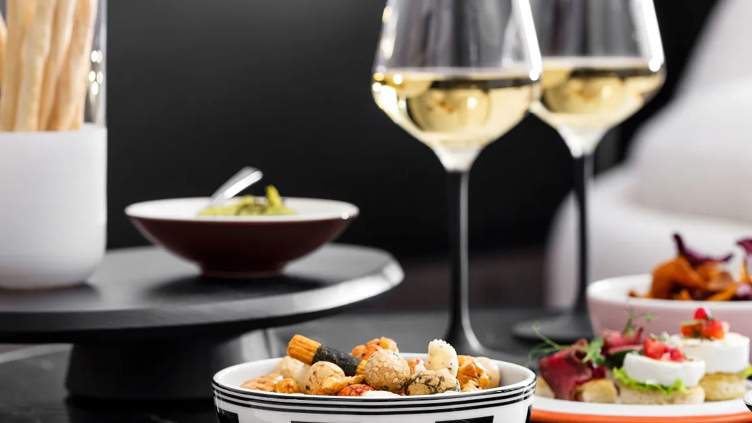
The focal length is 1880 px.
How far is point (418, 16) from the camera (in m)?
1.148
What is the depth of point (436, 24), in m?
1.146
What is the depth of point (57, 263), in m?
1.111
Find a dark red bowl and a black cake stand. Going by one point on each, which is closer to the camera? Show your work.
Dark red bowl: pixel (240, 234), depth ≈ 112.9 cm
Black cake stand: pixel (152, 316), depth ≈ 101.7 cm
Depths: 101.7 < 112.9
Closer to the camera: black cake stand
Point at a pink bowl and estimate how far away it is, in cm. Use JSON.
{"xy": [739, 317], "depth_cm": 111.3}
